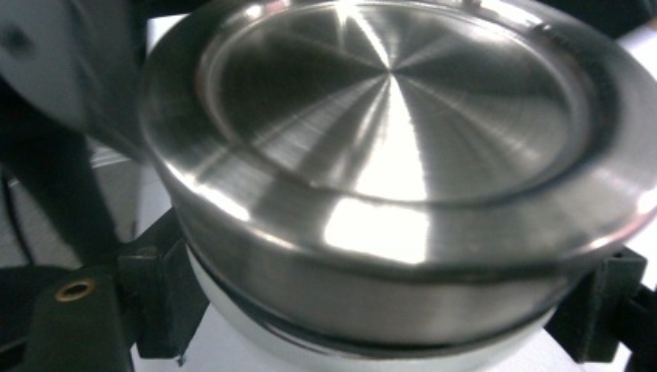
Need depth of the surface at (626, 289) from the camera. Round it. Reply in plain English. Around 7 cm.
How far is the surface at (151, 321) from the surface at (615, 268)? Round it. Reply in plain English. Just about 10 cm.
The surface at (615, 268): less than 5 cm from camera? nope
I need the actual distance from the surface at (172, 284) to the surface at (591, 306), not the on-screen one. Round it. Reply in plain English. Looks like 9 cm.
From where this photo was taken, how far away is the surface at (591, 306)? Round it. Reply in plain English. The depth is 8 cm.
